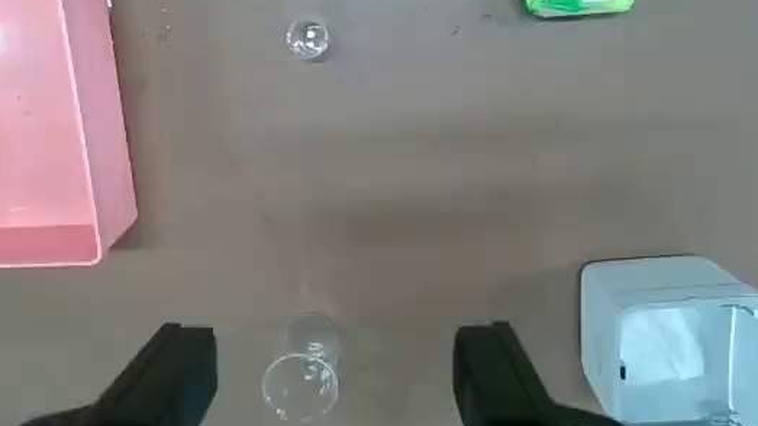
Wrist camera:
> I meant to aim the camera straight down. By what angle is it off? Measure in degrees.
18
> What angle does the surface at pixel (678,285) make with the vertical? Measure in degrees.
3
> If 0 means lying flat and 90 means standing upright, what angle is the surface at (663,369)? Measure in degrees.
24
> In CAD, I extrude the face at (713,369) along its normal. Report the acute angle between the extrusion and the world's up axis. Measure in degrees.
87
